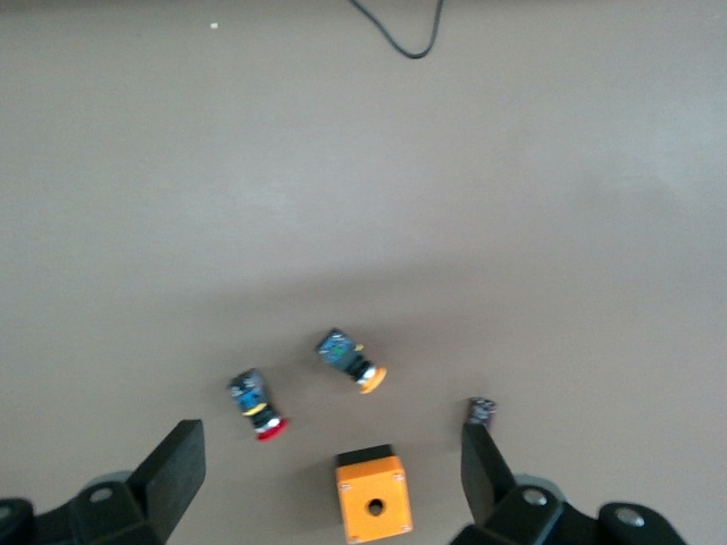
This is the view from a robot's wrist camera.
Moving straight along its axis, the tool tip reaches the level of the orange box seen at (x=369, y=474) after 0.309m.
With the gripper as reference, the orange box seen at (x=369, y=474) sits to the right.
